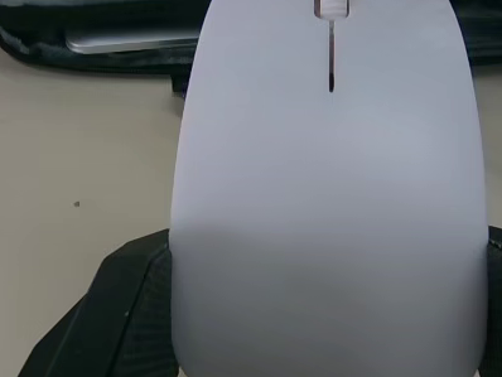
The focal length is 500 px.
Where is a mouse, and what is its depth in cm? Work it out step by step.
Pixel: (328, 211)
Endpoints: (173, 192), (484, 192)
Apparent size = 484 − 173 = 311 px
Actual size ≈ 5.5 cm
Depth = focal length × actual size ÷ apparent size = 500 × 5.5 ÷ 311 = 8.8 cm
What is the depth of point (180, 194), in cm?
8.7
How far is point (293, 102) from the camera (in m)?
0.092
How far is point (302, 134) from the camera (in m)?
0.088
